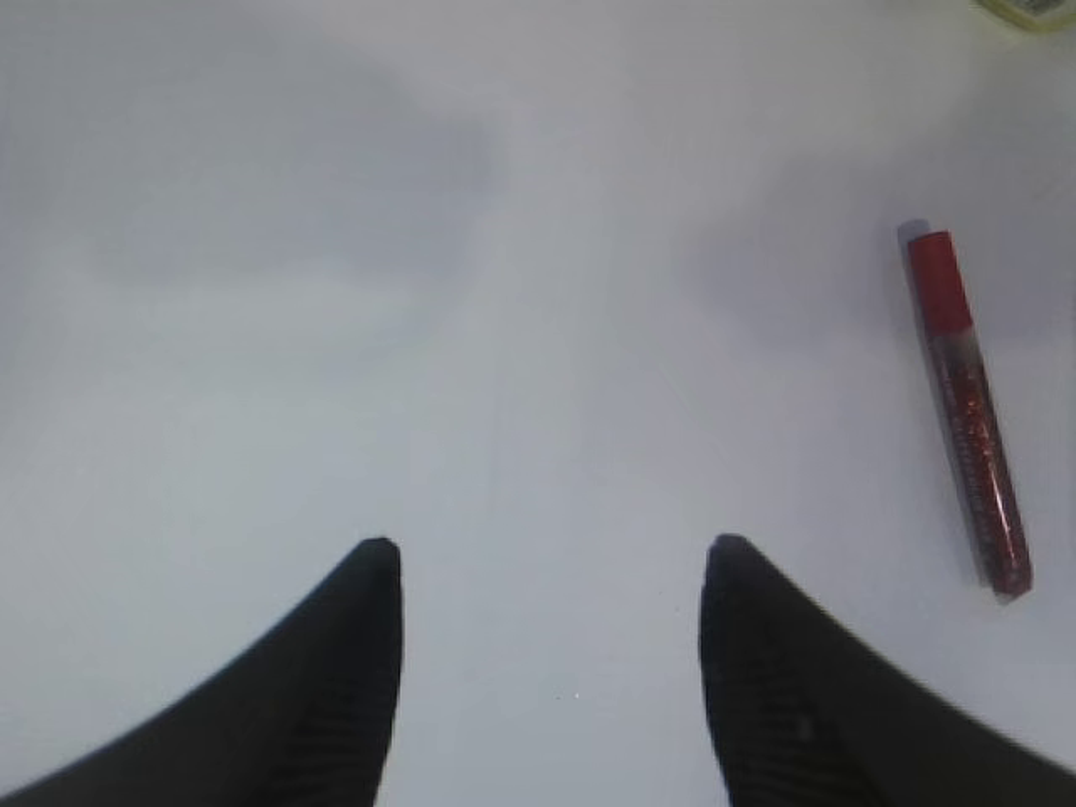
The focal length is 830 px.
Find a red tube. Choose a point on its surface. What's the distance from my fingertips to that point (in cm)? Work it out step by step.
Where the fingertips would meet: pixel (554, 593), depth: about 12.0 cm
Red tube: pixel (932, 256), depth: about 26.8 cm
Forward = object depth - fingertip depth = 26.8 - 12.0 = 14.8 cm
Right of the fingertips: about 12.4 cm
Down from the fingertips: about -7.0 cm
Total distance = sqrt(forward^2 + right^2 + down^2) = sqrt(14.8^2 + 12.4^2 + (-7.0)^2) = 20.5 cm
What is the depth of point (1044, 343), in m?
0.286
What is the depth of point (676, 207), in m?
0.271
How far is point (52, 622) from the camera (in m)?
0.266
